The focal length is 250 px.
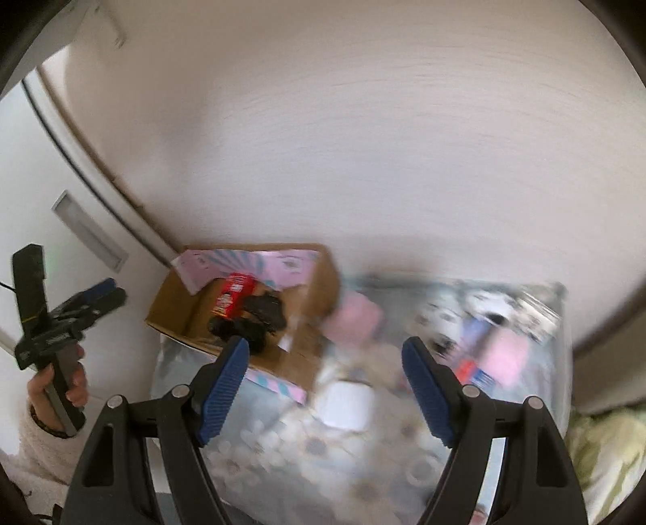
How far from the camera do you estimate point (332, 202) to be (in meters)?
0.262

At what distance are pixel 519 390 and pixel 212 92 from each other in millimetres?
464

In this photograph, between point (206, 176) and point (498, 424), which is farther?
point (206, 176)

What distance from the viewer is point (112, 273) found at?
0.342 metres

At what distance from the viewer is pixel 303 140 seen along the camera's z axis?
20.9cm

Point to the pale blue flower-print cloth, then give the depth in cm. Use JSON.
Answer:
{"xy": [283, 440], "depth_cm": 27.2}

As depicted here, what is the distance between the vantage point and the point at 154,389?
380 mm

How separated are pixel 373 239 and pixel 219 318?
27.7 centimetres

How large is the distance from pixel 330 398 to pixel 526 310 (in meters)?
0.277

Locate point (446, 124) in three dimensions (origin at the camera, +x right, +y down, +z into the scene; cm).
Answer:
(9.9, -11.9, 15.3)

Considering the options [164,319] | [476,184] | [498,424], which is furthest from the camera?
[164,319]

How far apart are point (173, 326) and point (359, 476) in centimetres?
40.3

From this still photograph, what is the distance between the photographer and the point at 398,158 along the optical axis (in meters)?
0.195

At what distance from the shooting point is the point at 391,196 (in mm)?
232

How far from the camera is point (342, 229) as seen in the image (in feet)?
0.959

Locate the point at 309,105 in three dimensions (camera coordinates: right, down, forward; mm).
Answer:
(-11, -143, 177)

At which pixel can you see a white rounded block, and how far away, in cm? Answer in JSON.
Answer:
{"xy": [348, 404], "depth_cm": 27.7}

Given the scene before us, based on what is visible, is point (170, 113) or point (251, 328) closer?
point (170, 113)

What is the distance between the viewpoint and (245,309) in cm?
40.3
